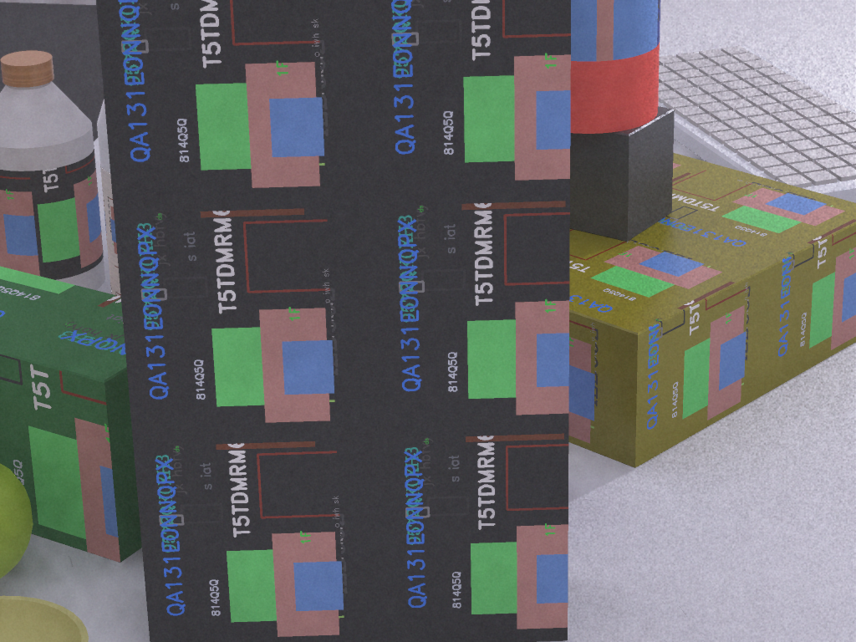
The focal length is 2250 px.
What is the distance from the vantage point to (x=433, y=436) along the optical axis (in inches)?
37.40

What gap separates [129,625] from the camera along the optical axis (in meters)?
1.01

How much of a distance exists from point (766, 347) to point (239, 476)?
363 mm

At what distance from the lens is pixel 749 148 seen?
152.2 centimetres

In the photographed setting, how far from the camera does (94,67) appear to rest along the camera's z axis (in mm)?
3992

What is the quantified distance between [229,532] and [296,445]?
2.00 inches

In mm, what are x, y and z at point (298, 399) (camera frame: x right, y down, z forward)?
(-54, 33, 941)

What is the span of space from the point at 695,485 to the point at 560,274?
0.24 metres

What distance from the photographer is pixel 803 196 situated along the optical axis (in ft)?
4.18

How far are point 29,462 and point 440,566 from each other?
22.1 centimetres

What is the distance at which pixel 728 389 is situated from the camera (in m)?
1.19

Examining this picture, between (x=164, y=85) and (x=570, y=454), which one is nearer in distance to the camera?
(x=164, y=85)

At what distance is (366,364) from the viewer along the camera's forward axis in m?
0.94

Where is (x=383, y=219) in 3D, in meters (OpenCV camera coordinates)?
(-0.018, -0.041, 0.909)

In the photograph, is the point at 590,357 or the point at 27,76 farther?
the point at 27,76

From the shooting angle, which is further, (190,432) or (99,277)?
(99,277)

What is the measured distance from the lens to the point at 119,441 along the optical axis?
1.04 m
